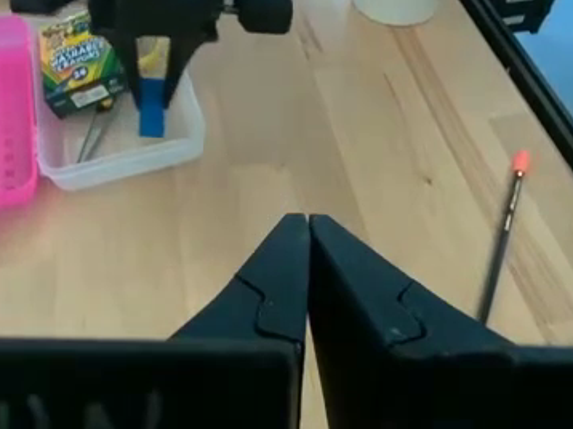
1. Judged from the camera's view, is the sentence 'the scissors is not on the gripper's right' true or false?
true
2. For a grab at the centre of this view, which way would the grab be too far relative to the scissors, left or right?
right
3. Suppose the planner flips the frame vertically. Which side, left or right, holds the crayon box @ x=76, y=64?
left
